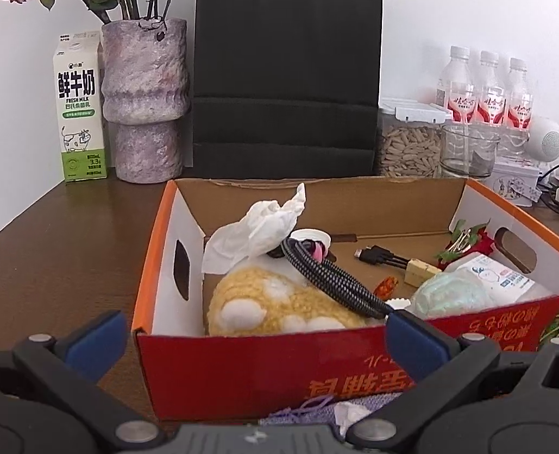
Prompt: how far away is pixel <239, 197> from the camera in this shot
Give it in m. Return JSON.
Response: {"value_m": 0.397}

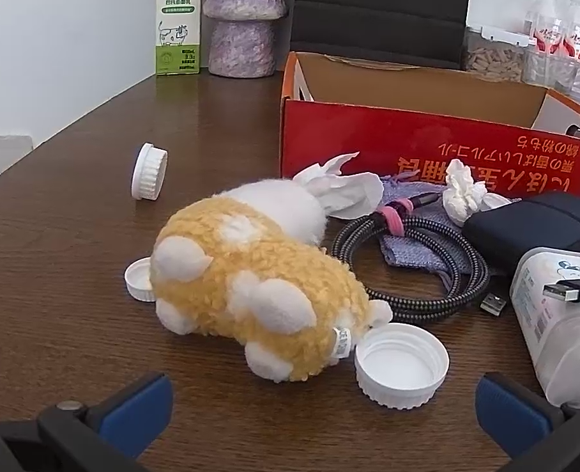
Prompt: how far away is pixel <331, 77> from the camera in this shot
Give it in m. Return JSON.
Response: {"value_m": 0.527}

